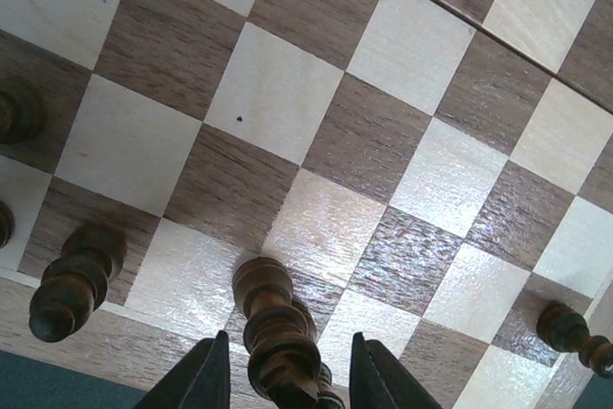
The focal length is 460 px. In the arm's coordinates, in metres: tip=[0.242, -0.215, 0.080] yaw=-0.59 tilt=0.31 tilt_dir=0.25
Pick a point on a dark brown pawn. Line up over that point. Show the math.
Dark brown pawn: pixel (2, 112)
Going straight down, the gripper lands at: (286, 348)
Error right in the image ~ -0.058 m
Error up in the image ~ 0.051 m
Image right, in the arm's axes = (cos(yaw), sin(yaw)) = (cos(-0.59), sin(-0.59)) = (0.831, -0.556)
Image up, in the arm's axes = (-sin(yaw), cos(yaw)) = (0.556, 0.831)
Move = error right * image right + error up * image up = -0.058 * (0.831, -0.556) + 0.051 * (0.556, 0.831) = (-0.020, 0.075) m
Target = tip + move = (0.242, -0.215) + (-0.020, 0.075) = (0.222, -0.140) m
Distance to move = sqrt((-0.020)**2 + 0.075**2) = 0.078 m
Lined up already (within 0.02 m)? 0.078 >= 0.02, so no
